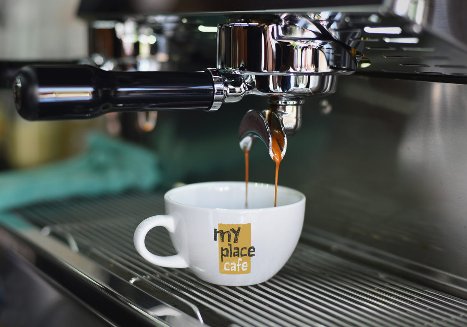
- How much distance separates the camera from the double spout located at 271,125? A rough figure will do. Say it as you would aloud.
- Fifty-three centimetres.
- Is the portafilter handle located at 107,91 nearer the camera than the cup handle located at 146,253, or is it the reverse?
- The portafilter handle.
- Of pixel 165,83 and pixel 158,279, which lies nearer to the camera?
- Pixel 165,83.
- Report the depth value at pixel 406,183. A rough figure will do. Say it as you would aloud.
- Sixty centimetres.
- Find the real distance, not the image one, between the portafilter handle located at 107,91 and the double spout located at 271,125. A rough figure will do. Say it as you would aloud.
- Thirteen centimetres.
